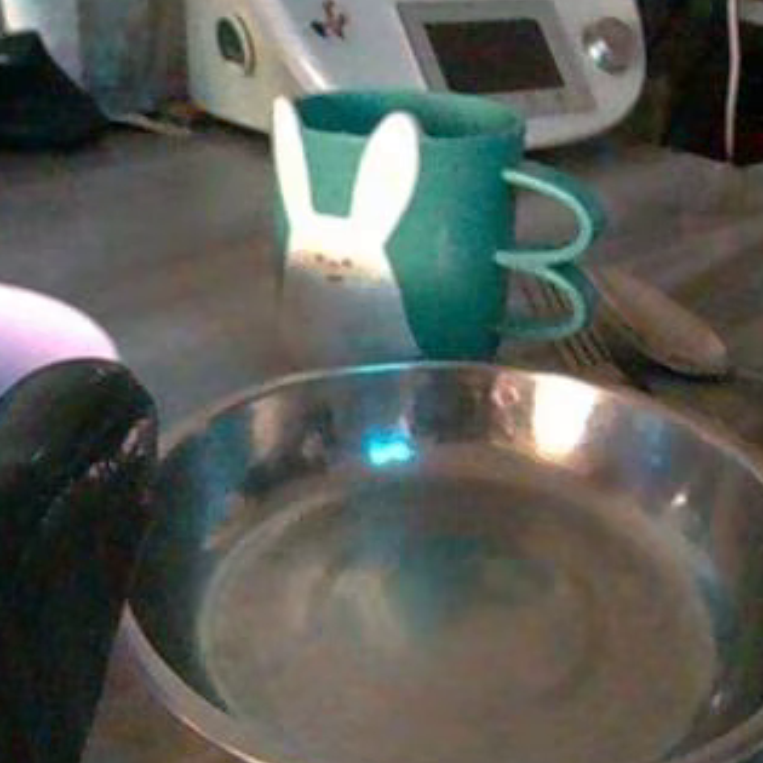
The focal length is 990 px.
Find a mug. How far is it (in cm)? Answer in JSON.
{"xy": [396, 182], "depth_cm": 28.4}
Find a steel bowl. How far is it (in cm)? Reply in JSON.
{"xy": [439, 589], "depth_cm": 24.0}
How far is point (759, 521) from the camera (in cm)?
23.5
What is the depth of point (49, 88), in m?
0.611
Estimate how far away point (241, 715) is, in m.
0.201
